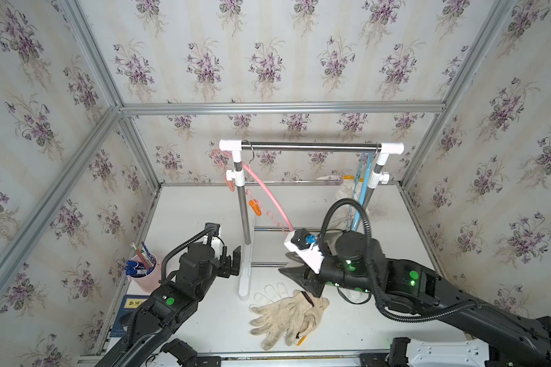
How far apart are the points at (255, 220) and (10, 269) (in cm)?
71.5
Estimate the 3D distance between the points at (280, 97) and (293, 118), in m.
0.111
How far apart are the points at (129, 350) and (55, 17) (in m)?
0.856
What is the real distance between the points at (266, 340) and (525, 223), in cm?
79.8
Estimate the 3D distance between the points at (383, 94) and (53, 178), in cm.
108.6
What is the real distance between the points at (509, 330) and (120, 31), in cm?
116.5
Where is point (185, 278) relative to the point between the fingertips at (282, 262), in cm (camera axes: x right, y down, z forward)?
-20.2, 2.0, -6.1
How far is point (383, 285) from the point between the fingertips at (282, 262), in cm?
22.4
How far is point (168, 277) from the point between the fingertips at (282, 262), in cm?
25.0
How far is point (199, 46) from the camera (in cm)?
83.9
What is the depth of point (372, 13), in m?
0.782
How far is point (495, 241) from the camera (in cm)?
80.3
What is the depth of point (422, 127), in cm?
105.9
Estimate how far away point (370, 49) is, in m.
0.853
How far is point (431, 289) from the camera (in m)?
0.427
